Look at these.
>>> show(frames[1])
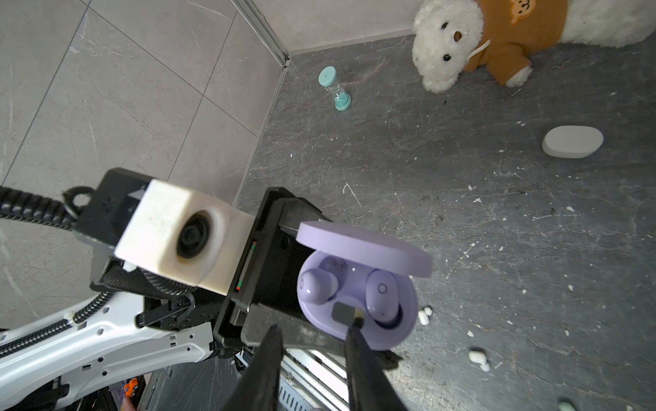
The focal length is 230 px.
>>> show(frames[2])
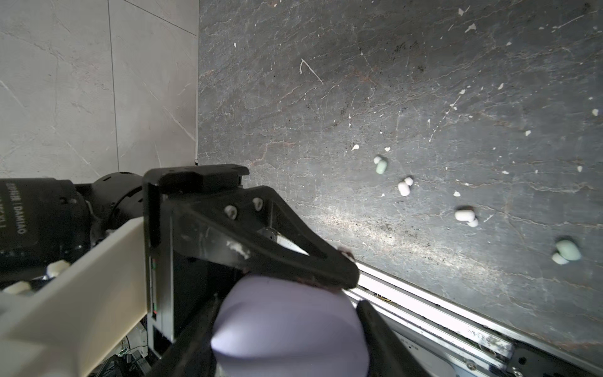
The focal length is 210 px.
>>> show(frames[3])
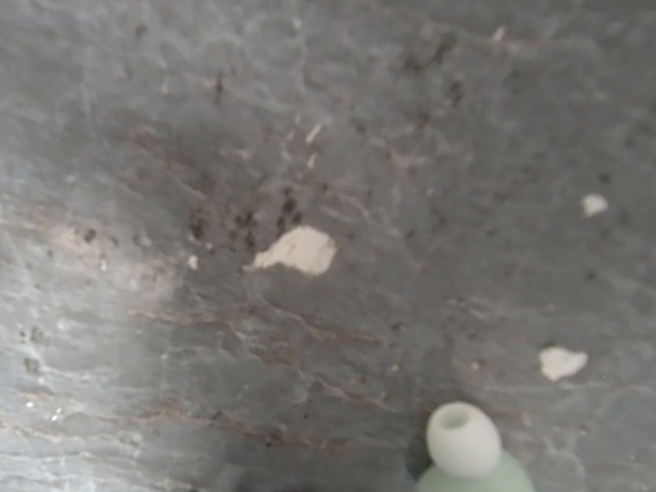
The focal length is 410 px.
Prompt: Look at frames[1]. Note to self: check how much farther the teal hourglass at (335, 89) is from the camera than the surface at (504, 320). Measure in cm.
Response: Approximately 21.3 centimeters.

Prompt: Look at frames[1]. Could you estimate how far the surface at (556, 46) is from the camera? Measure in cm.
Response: Approximately 39.8 centimeters.

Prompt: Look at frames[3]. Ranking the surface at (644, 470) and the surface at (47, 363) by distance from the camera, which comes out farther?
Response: The surface at (644, 470).

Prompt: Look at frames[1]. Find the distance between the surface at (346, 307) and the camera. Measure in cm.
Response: Approximately 11.0 centimeters.

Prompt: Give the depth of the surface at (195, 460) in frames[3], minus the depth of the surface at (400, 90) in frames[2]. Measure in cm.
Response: -24.3 centimeters.

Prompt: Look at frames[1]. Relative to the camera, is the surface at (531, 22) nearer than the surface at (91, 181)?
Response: Yep.

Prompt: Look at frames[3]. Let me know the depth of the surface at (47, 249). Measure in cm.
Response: Approximately 6.5 centimeters.

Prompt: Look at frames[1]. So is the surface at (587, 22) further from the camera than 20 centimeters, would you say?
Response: Yep.

